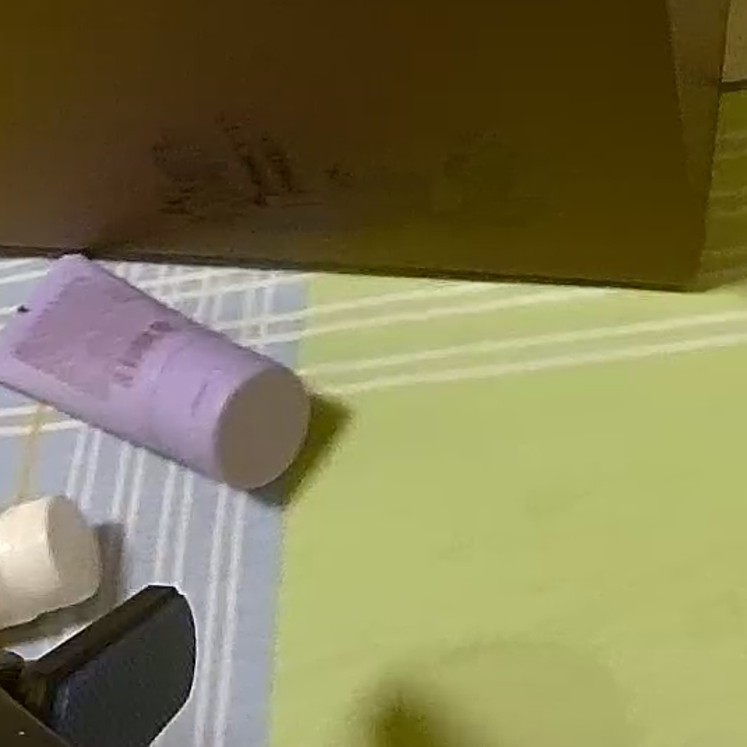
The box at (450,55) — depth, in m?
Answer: Approx. 0.18 metres.
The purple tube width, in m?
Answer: Approx. 0.03 metres.
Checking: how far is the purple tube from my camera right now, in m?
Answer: Approx. 0.23 metres.
